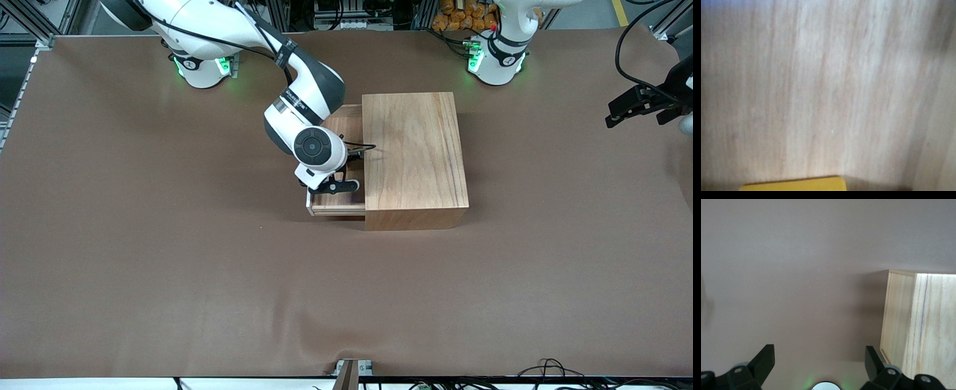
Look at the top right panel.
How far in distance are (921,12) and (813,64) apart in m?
0.05

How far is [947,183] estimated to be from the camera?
135mm

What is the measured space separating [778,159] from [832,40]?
6.0 cm

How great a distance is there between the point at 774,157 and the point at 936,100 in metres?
0.08

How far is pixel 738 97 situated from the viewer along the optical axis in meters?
0.15

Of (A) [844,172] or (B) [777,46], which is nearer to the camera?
(B) [777,46]

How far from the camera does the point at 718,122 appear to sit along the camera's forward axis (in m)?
0.15

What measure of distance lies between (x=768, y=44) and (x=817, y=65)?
22 mm

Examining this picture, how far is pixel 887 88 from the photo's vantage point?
14.8cm

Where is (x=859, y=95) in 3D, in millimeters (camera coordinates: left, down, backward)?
(-13, 1, -149)

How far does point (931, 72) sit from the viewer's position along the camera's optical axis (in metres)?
0.15

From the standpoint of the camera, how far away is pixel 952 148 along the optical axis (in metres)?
0.14

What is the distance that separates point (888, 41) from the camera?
142 millimetres

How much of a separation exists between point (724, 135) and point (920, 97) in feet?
0.29

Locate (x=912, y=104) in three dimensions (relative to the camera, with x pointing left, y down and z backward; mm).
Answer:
(-36, 4, -151)

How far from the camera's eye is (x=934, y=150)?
5.80 inches

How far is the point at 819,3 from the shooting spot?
13.6cm

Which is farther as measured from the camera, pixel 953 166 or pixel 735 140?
pixel 735 140

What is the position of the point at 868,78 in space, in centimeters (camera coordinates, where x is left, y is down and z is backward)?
(-1.7, -0.7, -14.6)

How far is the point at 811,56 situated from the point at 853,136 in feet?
0.14

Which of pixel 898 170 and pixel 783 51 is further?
pixel 898 170
